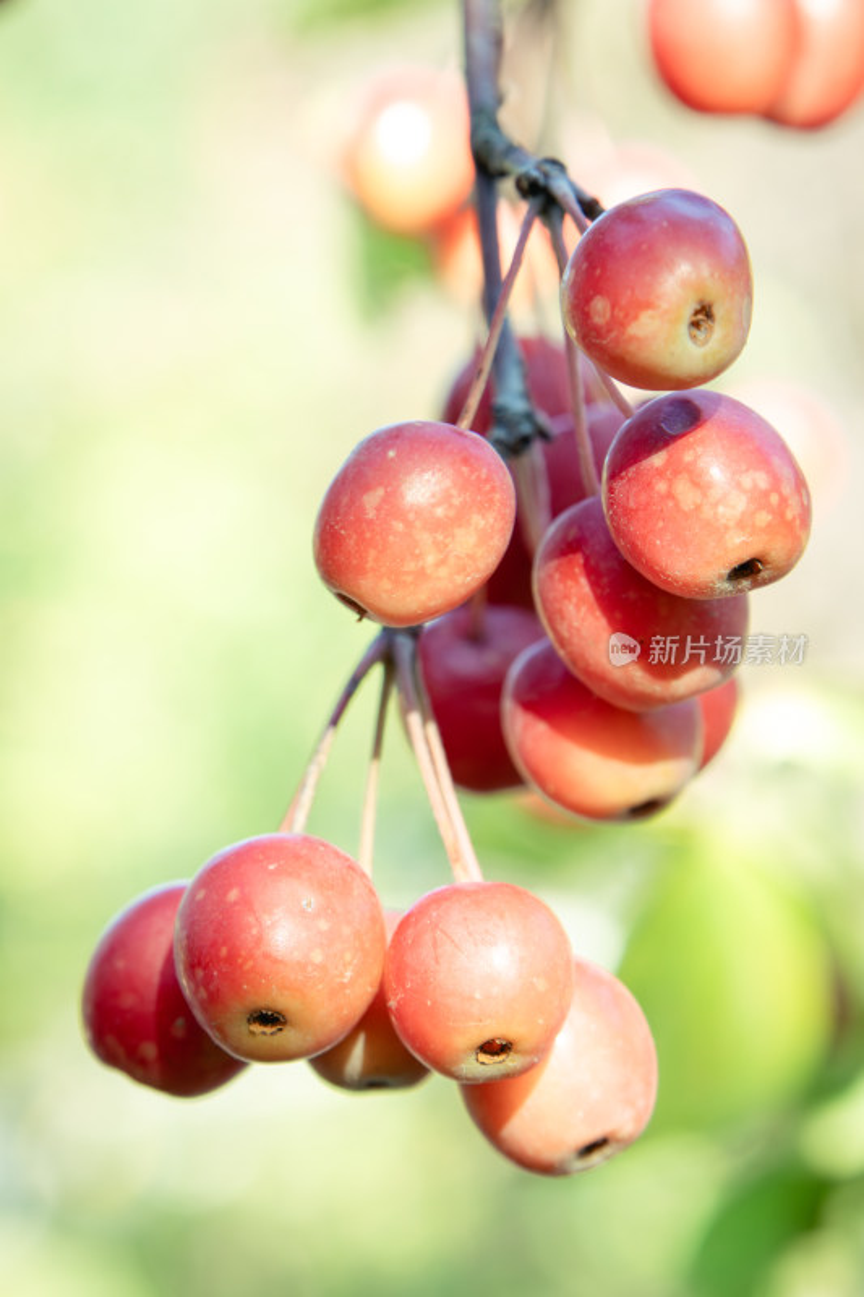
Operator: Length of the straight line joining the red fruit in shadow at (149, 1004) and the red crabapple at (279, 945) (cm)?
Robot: 3.3 centimetres
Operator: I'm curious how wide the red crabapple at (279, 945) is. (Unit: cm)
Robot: 2.2 centimetres
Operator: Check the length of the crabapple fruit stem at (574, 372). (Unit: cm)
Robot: 3.2 centimetres
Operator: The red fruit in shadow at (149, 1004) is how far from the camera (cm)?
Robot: 24.2 centimetres
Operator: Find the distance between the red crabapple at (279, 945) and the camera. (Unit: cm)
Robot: 21.6 centimetres
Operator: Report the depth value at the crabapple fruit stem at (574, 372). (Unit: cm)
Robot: 23.6 centimetres
